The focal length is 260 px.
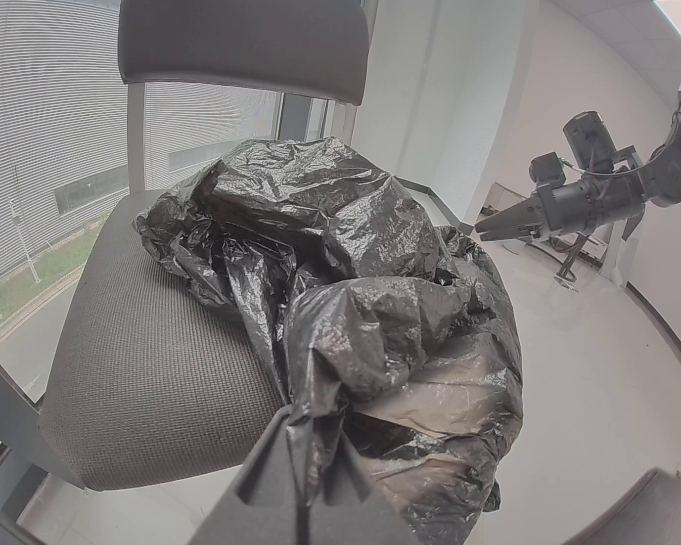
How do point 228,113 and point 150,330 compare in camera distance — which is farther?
point 228,113

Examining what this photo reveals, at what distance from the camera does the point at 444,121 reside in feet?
8.80

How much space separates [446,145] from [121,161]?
3.16m

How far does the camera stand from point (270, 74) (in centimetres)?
30.8

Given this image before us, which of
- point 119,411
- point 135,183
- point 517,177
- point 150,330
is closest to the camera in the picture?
point 119,411

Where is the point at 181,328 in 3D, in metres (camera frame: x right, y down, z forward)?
(-0.093, 0.034, 0.131)

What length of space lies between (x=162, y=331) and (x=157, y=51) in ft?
1.16

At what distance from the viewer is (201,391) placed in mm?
106

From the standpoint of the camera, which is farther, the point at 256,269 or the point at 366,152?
the point at 366,152

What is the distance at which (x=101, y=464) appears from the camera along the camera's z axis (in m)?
0.06

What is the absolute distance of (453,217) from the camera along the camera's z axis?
220.6cm

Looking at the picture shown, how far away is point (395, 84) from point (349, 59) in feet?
9.34

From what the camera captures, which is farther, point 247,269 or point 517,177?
point 517,177

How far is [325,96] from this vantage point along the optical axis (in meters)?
0.39

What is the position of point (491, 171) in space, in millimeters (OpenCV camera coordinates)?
(1214, -778, 1845)

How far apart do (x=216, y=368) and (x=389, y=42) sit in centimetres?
341.4

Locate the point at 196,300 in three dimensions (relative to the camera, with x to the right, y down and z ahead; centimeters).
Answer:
(-9.5, 1.9, 15.2)

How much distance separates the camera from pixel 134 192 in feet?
0.98

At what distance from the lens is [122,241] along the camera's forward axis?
0.18 meters

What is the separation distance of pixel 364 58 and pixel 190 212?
1.394 feet

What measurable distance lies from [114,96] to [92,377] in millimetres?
548

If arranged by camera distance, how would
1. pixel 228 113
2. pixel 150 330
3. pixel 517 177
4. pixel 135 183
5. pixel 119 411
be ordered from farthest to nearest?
1. pixel 517 177
2. pixel 228 113
3. pixel 135 183
4. pixel 150 330
5. pixel 119 411

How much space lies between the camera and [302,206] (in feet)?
0.45
